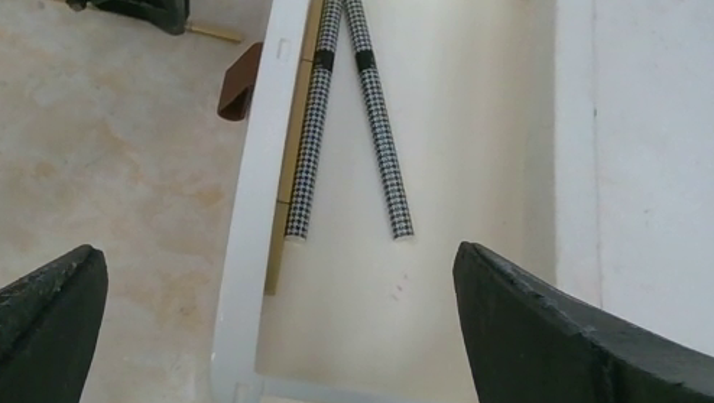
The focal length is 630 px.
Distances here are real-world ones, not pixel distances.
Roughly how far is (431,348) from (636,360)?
0.648 ft

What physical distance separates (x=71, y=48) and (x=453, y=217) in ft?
1.007

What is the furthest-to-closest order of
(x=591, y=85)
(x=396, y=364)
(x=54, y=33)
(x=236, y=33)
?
(x=236, y=33) → (x=54, y=33) → (x=396, y=364) → (x=591, y=85)

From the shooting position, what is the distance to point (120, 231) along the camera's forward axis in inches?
15.98

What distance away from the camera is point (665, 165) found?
249mm

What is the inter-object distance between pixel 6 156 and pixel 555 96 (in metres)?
0.346

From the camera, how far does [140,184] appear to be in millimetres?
420

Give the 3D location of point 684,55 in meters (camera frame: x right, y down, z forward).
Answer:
(0.136, -0.062, 0.271)

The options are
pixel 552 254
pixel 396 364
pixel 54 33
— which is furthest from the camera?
pixel 54 33

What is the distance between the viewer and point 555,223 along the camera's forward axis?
0.214 m

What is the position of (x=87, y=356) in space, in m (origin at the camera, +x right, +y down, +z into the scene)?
(-0.059, 0.034, 0.132)

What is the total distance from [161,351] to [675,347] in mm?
352

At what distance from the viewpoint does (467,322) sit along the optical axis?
0.471 feet

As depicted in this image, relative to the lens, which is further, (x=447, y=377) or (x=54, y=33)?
(x=54, y=33)

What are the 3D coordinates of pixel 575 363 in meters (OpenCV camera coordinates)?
(0.031, 0.023, 0.093)

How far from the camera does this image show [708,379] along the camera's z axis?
0.079 m

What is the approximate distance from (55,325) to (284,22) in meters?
0.154

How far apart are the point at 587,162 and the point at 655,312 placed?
0.056m

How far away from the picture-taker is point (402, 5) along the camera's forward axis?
0.333m

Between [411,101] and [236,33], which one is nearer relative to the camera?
[411,101]

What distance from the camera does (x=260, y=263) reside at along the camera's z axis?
20.0cm

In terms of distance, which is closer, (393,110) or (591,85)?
(591,85)

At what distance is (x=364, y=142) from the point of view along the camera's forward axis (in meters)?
0.299
